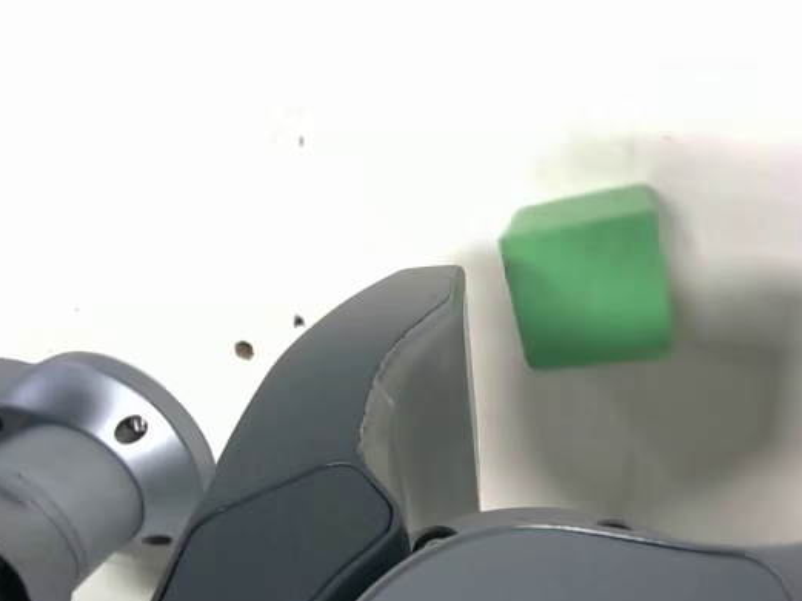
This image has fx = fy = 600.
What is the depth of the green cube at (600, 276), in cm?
15.3
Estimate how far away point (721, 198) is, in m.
0.177
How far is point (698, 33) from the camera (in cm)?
16.2
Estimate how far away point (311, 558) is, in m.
0.064
